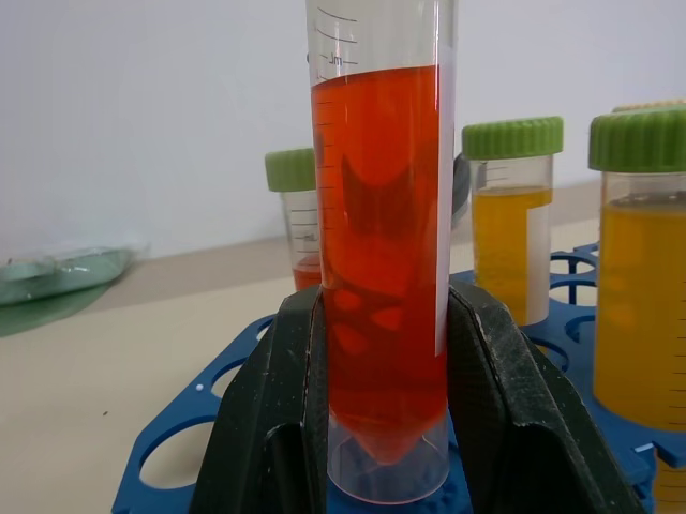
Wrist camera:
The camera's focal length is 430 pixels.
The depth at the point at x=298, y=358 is 7 cm.
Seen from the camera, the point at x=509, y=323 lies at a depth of 7 cm.
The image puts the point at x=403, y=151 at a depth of 8 cm.
